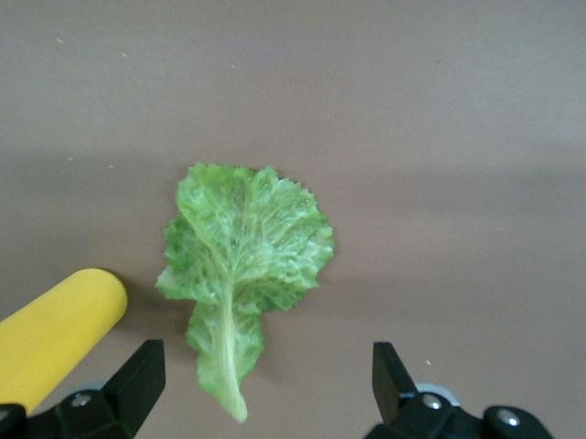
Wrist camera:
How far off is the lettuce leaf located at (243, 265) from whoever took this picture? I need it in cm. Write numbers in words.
twenty-three centimetres
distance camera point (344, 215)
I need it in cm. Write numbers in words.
twenty-four centimetres
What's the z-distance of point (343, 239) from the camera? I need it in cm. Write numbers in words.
twenty-five centimetres
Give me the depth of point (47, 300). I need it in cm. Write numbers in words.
twenty-two centimetres
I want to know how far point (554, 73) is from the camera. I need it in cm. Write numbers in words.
twenty-two centimetres
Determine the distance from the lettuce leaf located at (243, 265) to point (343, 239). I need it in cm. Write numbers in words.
seven centimetres
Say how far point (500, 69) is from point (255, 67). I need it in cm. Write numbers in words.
fifteen centimetres
